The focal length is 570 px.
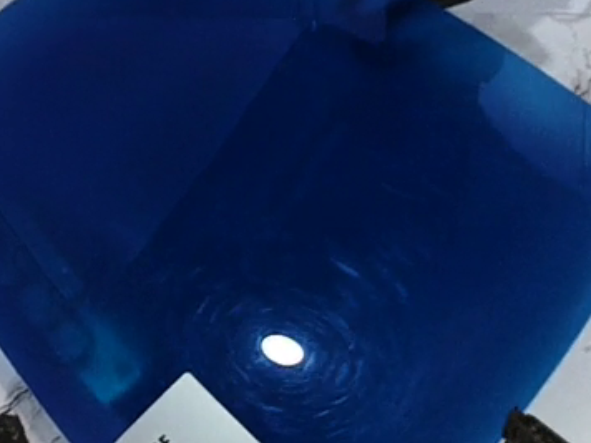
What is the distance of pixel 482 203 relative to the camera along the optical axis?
21.8cm

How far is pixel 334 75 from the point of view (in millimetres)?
248

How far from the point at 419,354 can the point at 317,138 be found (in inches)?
3.82

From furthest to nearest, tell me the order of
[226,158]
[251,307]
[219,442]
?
[226,158]
[251,307]
[219,442]

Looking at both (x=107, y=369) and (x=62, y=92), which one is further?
(x=62, y=92)

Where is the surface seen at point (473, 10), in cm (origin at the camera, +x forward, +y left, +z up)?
(29.6, -10.3, 11.8)

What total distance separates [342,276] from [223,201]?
2.18 inches

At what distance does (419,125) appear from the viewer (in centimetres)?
23.5

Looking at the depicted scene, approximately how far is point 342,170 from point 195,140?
0.063m

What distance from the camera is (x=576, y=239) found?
211 millimetres

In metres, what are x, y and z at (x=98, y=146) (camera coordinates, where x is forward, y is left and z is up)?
(0.234, 0.085, 0.032)

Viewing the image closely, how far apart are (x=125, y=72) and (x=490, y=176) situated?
0.563ft

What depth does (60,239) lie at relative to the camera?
0.213 metres

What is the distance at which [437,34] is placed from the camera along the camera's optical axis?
258 millimetres

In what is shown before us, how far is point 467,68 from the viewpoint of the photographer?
0.248 meters

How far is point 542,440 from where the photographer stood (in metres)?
0.086

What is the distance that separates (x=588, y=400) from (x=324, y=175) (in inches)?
5.70

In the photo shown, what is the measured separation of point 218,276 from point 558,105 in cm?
16.9

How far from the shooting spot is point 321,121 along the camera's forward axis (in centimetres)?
23.7

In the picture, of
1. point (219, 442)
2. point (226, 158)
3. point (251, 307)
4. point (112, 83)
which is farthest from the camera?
point (112, 83)

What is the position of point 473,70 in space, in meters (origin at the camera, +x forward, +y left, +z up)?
(0.247, -0.083, 0.069)

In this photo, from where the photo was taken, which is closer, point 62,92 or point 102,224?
point 102,224

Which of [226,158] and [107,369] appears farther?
[226,158]
